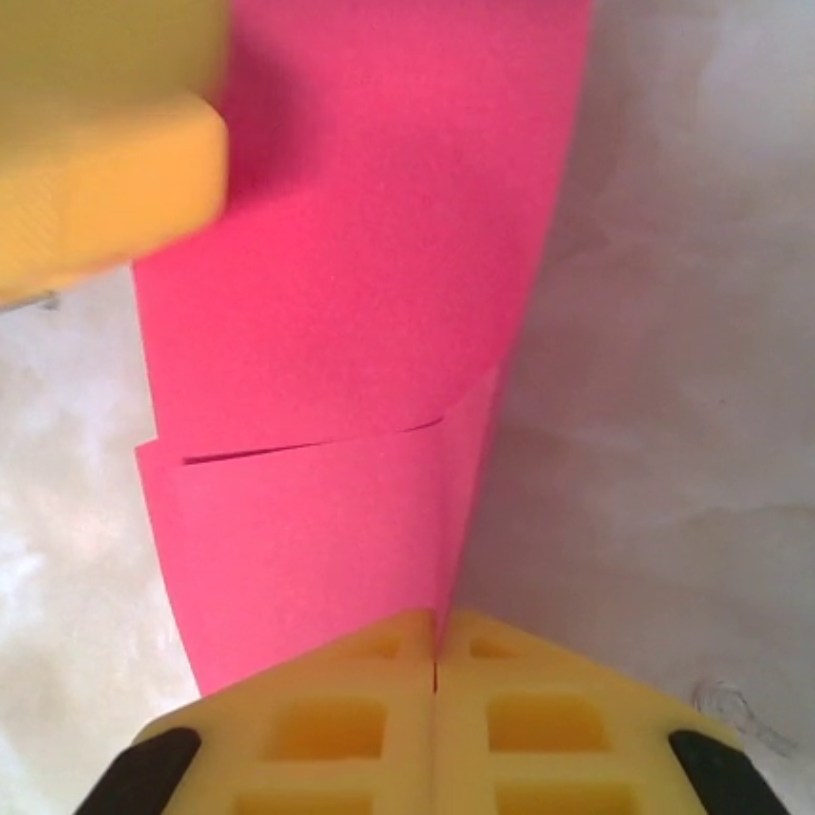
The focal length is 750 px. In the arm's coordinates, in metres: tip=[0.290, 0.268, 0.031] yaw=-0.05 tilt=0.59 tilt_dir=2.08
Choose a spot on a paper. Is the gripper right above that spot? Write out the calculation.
Paper: at (330, 330)
Spot straight below the gripper: (485, 604)
Offset right in the picture: about -0.024 m
Offset up in the picture: about 0.042 m
Picture right, in the arm's axes = (cos(yaw), sin(yaw)) = (cos(-0.05), sin(-0.05)) = (0.999, -0.050)
Picture up, in the arm's axes = (-sin(yaw), cos(yaw)) = (0.050, 0.999)
Move = offset right * picture right + offset up * picture up = -0.024 * (0.999, -0.050) + 0.042 * (0.050, 0.999) = (-0.022, 0.043) m
Target = tip + move = (0.290, 0.268) + (-0.022, 0.043) = (0.268, 0.311) m
Distance to move = sqrt((-0.022)^2 + 0.043^2) = 0.048 m
Lined up (within 0.02 m)? 0.048 >= 0.02, so no
